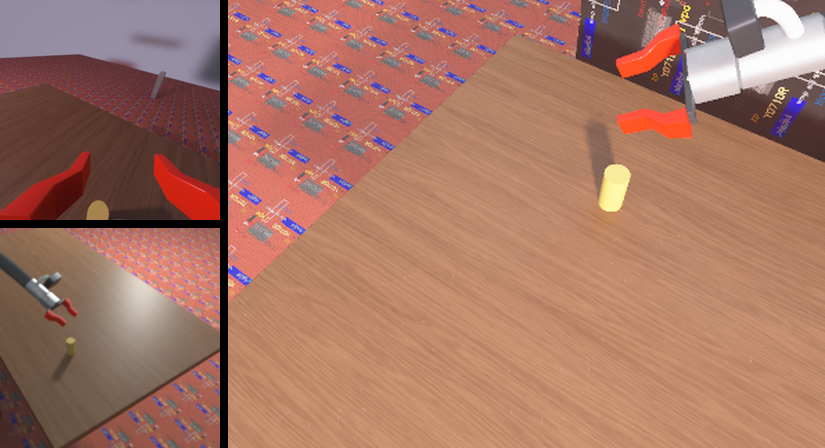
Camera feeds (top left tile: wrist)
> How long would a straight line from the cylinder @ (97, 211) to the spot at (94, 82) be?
Approximately 253.6 cm
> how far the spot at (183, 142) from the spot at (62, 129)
Approximately 144.7 cm
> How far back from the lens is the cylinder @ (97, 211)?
Approximately 16.9 cm
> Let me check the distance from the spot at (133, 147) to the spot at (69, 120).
Approximately 25.4 cm
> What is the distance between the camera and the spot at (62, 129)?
Approximately 38.0 cm
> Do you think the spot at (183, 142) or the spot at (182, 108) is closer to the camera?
The spot at (183, 142)
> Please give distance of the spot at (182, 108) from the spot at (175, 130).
Approximately 80.9 cm
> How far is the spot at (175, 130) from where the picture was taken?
Approximately 149.2 cm
